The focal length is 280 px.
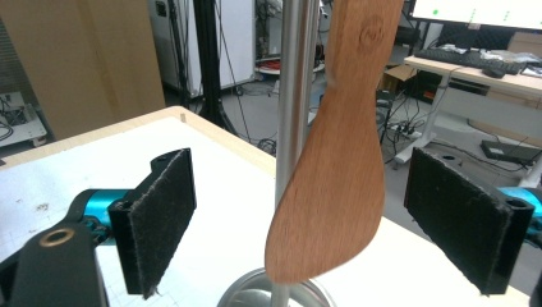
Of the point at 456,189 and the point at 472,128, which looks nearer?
the point at 456,189

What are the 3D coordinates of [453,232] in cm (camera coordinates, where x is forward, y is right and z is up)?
(7.9, 5.2, -2.3)

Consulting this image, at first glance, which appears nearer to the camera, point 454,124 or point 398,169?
point 398,169

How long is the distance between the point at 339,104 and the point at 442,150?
2080mm

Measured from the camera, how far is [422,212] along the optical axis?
9.3cm

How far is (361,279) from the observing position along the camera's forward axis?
0.365 meters

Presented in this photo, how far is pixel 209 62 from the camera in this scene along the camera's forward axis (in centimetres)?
149.2

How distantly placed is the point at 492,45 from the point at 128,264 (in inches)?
82.86

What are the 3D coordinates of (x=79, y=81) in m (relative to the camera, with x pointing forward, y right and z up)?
(1.701, -1.177, 0.443)

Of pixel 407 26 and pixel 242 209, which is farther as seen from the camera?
pixel 407 26

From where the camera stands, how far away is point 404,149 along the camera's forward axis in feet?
6.174

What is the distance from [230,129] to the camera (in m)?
1.674

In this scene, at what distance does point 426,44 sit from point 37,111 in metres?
3.252

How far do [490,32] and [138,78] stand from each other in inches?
84.89

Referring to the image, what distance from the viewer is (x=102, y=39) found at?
1.685 meters

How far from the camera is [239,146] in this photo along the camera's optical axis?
643mm

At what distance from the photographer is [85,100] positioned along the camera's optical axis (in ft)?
5.778

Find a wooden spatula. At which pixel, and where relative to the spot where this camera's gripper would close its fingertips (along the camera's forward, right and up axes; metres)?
[335, 146], offset (0.012, 0.020, 0.009)
